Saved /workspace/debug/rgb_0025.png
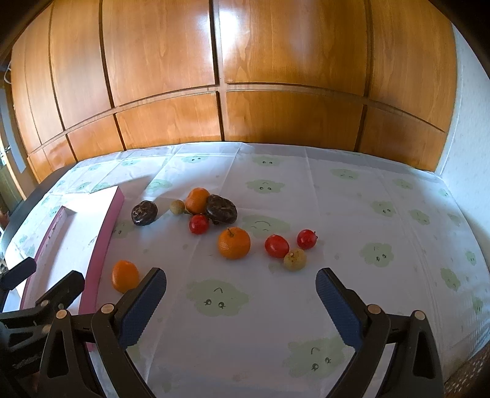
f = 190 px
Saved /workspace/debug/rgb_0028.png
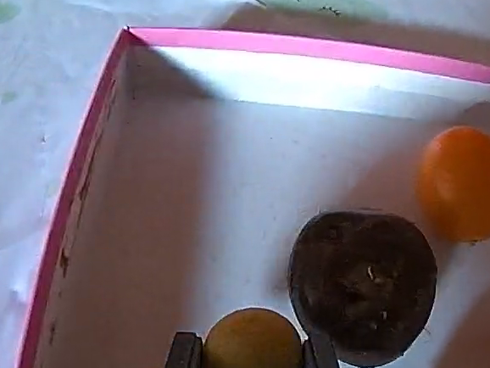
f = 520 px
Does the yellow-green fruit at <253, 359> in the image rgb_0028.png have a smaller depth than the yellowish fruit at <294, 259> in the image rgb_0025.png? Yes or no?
Yes.
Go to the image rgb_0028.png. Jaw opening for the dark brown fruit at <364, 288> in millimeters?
42 mm.
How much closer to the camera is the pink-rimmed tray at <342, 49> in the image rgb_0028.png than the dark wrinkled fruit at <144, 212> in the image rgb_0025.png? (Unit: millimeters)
74 mm.
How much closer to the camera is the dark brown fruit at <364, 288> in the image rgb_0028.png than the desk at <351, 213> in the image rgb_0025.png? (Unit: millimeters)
143 mm.
